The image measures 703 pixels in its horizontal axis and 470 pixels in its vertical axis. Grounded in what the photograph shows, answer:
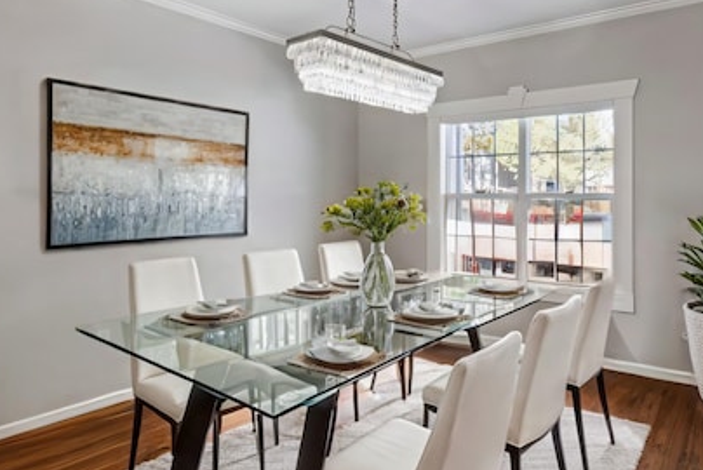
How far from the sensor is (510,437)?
75.9 inches

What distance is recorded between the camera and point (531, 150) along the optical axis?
13.9ft

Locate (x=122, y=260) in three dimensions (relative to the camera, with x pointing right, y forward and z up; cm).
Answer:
(-146, 346, -15)

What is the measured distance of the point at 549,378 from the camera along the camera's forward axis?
6.46 ft

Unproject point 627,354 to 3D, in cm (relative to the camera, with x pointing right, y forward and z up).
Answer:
(199, 381, -85)

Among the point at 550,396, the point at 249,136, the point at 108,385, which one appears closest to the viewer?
the point at 550,396

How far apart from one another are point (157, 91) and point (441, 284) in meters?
2.25

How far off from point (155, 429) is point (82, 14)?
2452 mm

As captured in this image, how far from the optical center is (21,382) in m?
3.05

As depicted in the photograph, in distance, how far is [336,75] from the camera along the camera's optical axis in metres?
2.43

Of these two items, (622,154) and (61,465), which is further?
(622,154)

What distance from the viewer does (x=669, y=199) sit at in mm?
3553

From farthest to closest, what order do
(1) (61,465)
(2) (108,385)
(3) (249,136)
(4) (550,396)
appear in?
(3) (249,136) → (2) (108,385) → (1) (61,465) → (4) (550,396)

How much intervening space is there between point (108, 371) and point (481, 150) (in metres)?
3.28

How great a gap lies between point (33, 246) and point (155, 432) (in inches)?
49.2

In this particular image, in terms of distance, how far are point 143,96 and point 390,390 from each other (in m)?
2.53

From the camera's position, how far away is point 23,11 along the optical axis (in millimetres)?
2920

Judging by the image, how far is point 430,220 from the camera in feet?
15.5

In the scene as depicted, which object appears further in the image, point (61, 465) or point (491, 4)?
point (491, 4)

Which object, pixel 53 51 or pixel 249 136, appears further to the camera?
pixel 249 136

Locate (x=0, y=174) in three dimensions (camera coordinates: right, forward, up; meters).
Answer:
(-1.89, 2.91, 0.33)

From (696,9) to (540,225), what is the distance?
5.94 feet

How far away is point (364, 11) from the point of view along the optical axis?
3.73 metres
